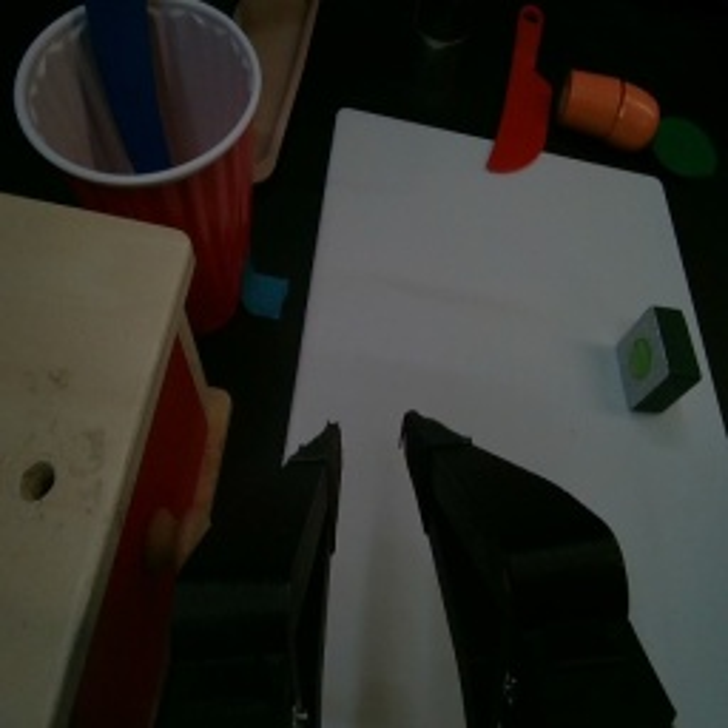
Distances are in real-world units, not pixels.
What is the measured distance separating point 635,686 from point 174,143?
0.258 m

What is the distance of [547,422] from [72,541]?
22.9cm

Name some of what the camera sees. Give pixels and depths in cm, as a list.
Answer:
- knife (527, 92): 36.0 cm

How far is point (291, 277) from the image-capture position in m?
0.273

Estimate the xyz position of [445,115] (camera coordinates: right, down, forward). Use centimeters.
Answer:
(6.3, -15.1, 34.2)

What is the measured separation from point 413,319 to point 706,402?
0.607 feet

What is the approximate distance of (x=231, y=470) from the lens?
22.6 centimetres

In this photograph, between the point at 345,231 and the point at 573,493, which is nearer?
the point at 573,493

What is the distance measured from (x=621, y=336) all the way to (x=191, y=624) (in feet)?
0.947

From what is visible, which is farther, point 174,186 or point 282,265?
point 282,265

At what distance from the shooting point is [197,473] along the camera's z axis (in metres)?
0.217

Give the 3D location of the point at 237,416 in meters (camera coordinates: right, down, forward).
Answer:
(-0.069, 0.018, 0.237)

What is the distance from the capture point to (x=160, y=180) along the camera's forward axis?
0.529 feet

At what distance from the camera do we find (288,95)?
1.067 ft

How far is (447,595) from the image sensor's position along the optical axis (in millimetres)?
111

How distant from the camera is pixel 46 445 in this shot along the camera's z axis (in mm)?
124

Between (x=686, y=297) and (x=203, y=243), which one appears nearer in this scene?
(x=203, y=243)

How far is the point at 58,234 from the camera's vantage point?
5.87 inches
